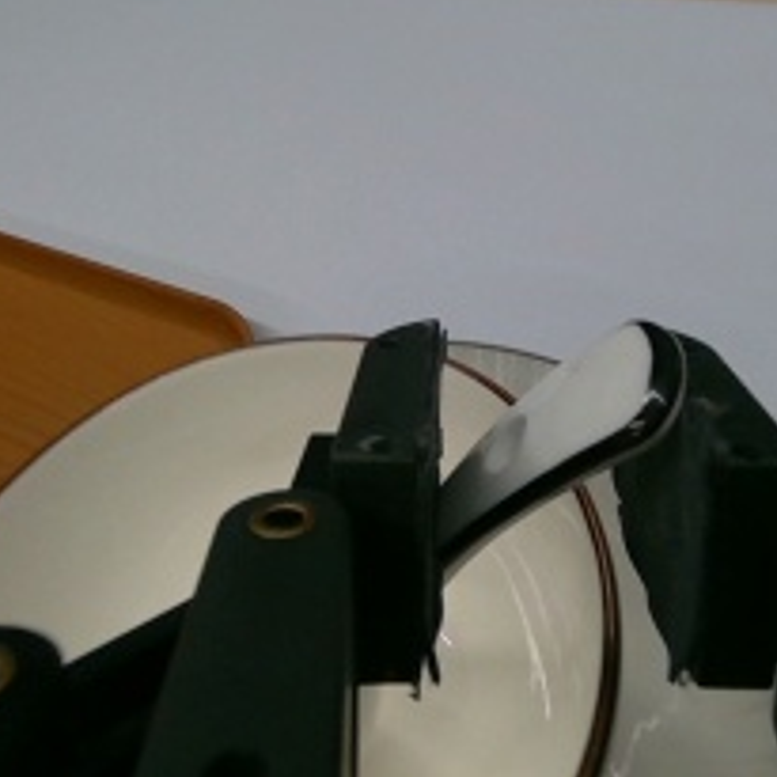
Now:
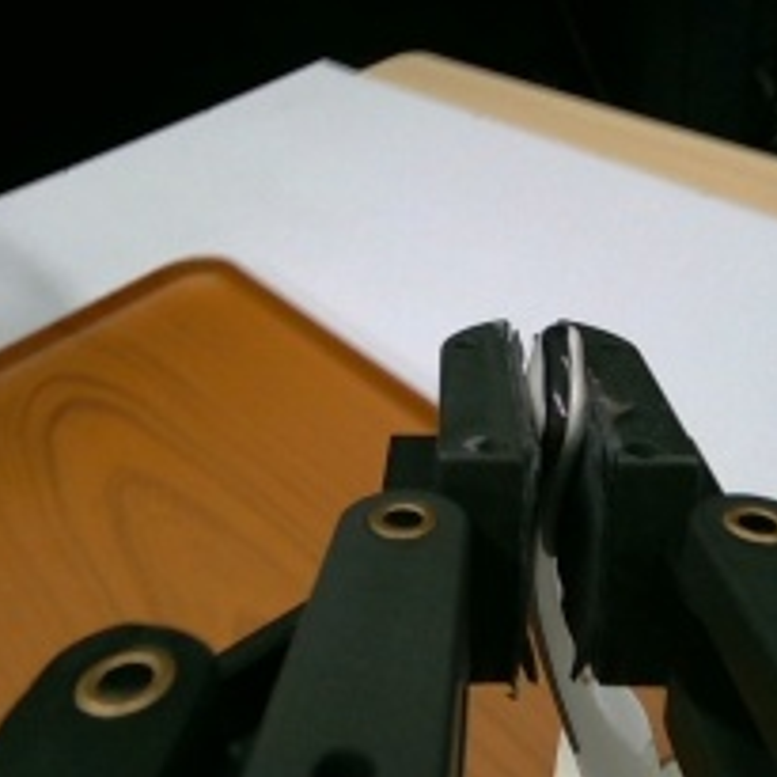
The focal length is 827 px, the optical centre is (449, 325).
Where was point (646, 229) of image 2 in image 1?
[222, 18]
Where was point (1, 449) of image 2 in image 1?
out of view
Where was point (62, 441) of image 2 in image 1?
out of view
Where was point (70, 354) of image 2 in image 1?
out of view
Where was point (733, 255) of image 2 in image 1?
[305, 18]
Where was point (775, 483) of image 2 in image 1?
[322, 199]
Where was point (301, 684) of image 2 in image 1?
on the gripper
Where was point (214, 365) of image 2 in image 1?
out of view
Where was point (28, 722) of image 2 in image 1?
on the gripper
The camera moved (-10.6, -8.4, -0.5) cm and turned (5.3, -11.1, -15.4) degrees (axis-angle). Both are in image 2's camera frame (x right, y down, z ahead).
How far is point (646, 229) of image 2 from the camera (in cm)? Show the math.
Match in image 1: (222, 18)
Lens distortion: small
Without the rotation = (222, 18) rotated by (-5.3, 11.1, 15.4) degrees = (464, 83)
Shift in x = 464 - 646 = -182 px
Pixels from centre = 464 - 449 = 15 px
Depth = (focal length · move right - pixels from centre · move ahead) / shift = (827 · (-10.6) - 15 · (-0.5)) / (-182) = (-8766.2 - (-7.5)) / (-182) = -8758.7 / (-182) = 48.1 cm
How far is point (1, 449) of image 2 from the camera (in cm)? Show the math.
Match in image 1: out of view, so can't triangulate
Depth by eye ≈ 39.3 cm
